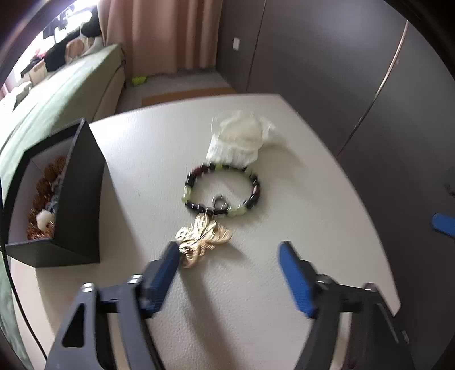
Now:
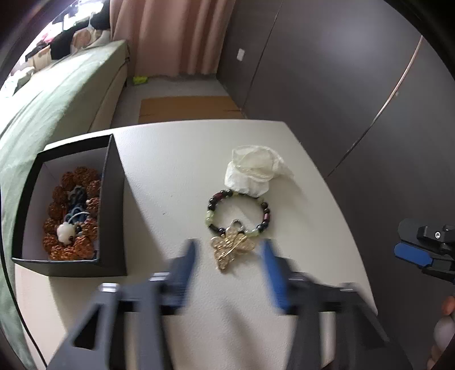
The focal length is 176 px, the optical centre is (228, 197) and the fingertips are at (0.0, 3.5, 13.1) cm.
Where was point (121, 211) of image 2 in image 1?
[97, 195]
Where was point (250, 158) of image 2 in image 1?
[234, 126]
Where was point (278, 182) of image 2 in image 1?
[271, 153]
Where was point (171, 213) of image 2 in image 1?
[147, 193]
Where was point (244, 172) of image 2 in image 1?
[229, 142]
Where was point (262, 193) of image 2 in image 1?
[249, 163]
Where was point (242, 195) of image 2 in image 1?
[227, 168]
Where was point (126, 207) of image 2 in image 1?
[103, 192]
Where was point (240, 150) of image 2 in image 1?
[224, 119]
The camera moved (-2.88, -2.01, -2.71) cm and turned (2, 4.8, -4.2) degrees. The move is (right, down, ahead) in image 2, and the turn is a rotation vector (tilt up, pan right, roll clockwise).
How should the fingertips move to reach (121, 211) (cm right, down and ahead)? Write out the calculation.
Match in image 1: (97, 195)
Lens distortion: too large to triangulate
Depth: about 14.7 cm
Right of the camera: about -10.4 cm
Down from the camera: about 1.3 cm
Offset = (right, down, depth) - fingertips = (-10.4, 1.3, 14.7) - (0.0, 3.5, 13.1) = (-10.4, -2.2, 1.6) cm
Between the fingers? no
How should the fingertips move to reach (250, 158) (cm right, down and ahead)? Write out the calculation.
Match in image 1: (234, 126)
Lens distortion: small
Corrected for the turn = (234, 126) rotated by (-2, -4.8, 4.2) degrees = (224, 133)
Shift in x = 224 - 250 = -26 px
Pixels from centre = 224 - 228 = -4 px
Depth = (focal length * move right - pixels from centre * move ahead) / shift = (176 * (-2.88) - (-4) * (-2.71)) / (-26) = (-506.88 - 10.84) / (-26) = -517.72 / (-26) = 19.9 cm
Right of the camera = (x - centre x) * depth / focal length = (250 - 228) * 19.9 / 176 = 2.5 cm
Down from the camera = (y - centre y) * depth / focal length = (158 - 197) * 19.9 / 176 = -4.4 cm
Offset = (right, down, depth) - fingertips = (2.5, -4.4, 19.9) - (0.0, 3.5, 13.1) = (2.5, -7.9, 6.8) cm
Between the fingers? no
